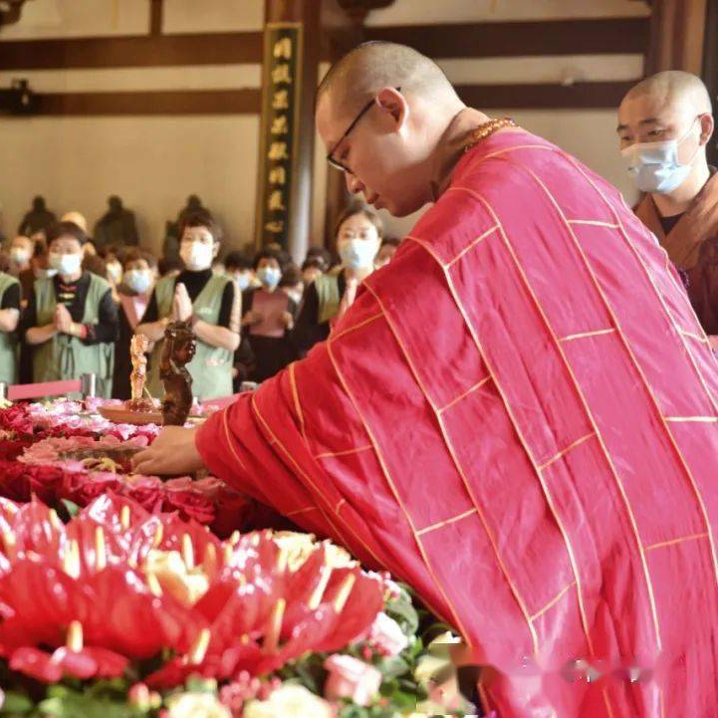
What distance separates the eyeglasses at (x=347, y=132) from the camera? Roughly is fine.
10 ft
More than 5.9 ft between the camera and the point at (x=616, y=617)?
yes
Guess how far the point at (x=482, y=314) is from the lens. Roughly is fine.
9 ft
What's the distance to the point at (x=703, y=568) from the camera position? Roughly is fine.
9 ft
